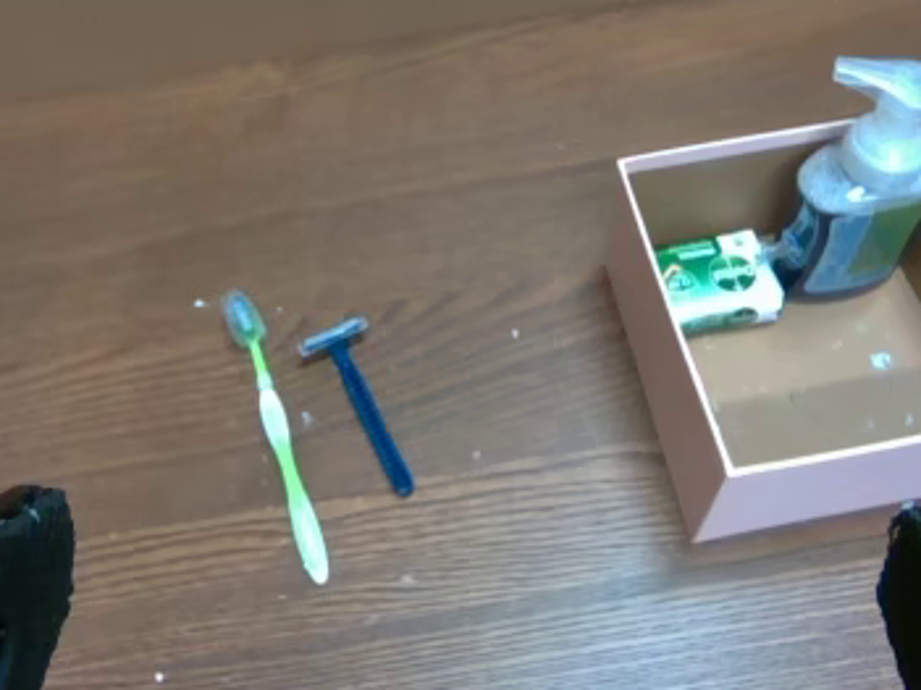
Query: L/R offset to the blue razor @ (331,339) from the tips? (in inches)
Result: Estimate: 3.4 in to the left.
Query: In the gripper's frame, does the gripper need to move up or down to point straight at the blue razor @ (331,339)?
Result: Move the gripper down.
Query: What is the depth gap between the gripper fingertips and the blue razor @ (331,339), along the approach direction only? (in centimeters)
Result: About 37.0 cm, forward only.
